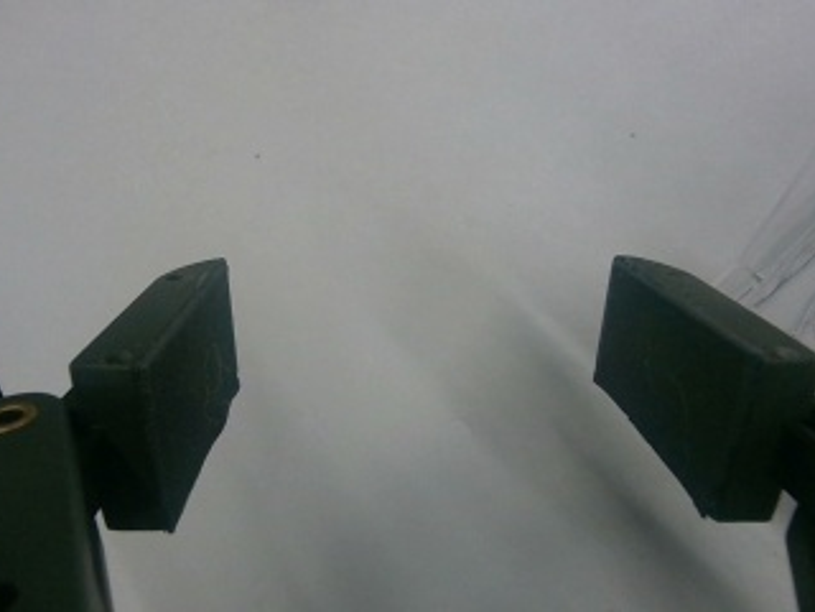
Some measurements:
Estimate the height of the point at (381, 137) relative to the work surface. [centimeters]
About 0 centimetres
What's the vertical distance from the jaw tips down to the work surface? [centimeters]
About 3 centimetres
